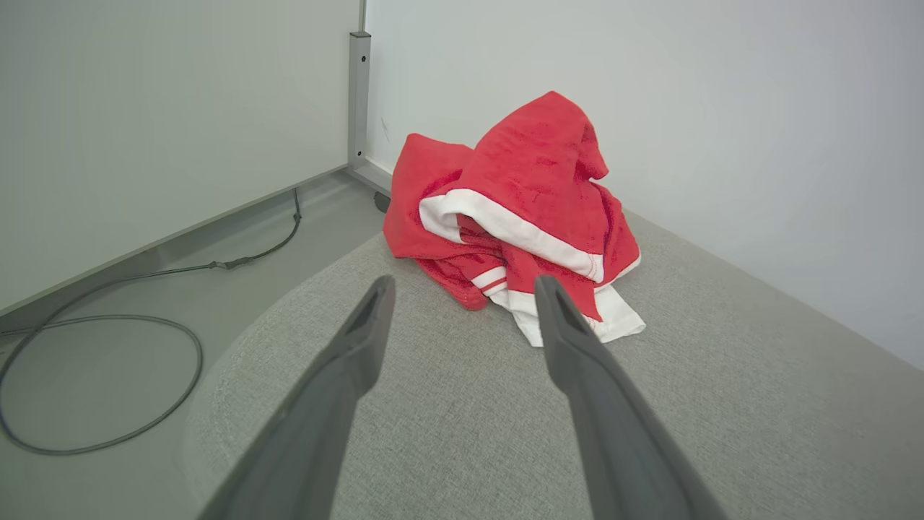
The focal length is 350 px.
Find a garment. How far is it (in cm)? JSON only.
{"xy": [502, 217], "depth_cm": 25.2}
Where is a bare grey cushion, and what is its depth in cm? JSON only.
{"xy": [787, 403], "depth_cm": 26.1}
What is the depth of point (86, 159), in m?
0.444
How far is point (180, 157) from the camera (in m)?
0.543
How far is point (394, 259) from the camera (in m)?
0.311
